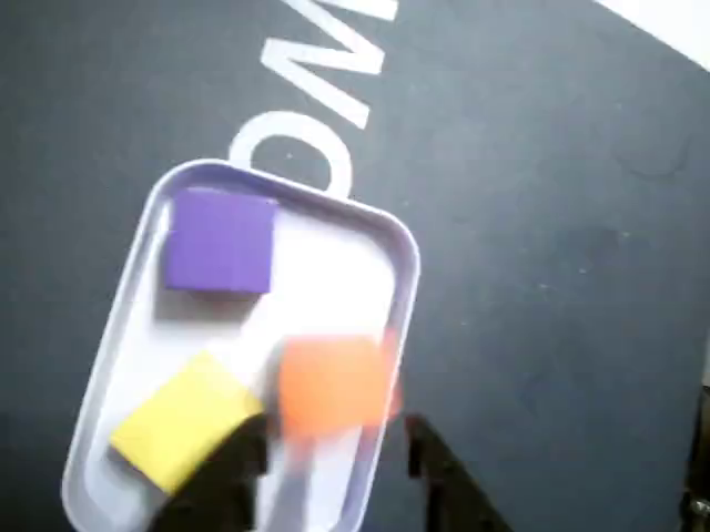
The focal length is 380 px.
Compute the depth of the yellow block at (x=179, y=431) in camera coordinates. [centimetres] Number only. 9.6
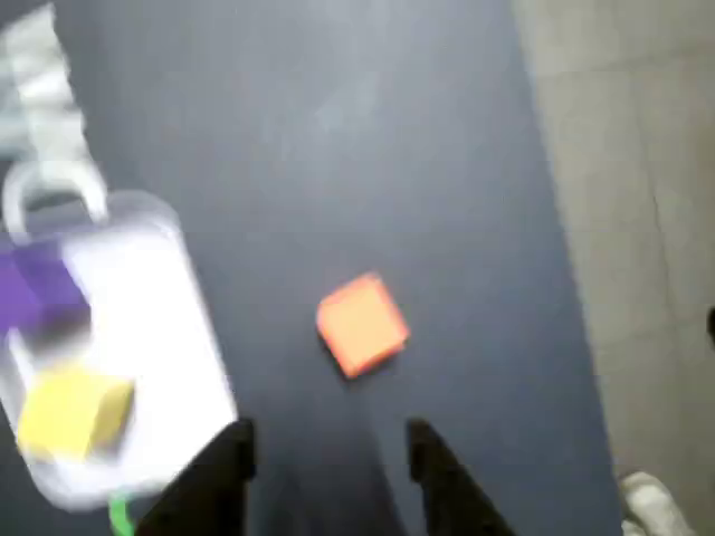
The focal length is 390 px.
Compute the depth of the yellow block at (x=73, y=412) in camera coordinates. [centimetres] Number only. 12.6
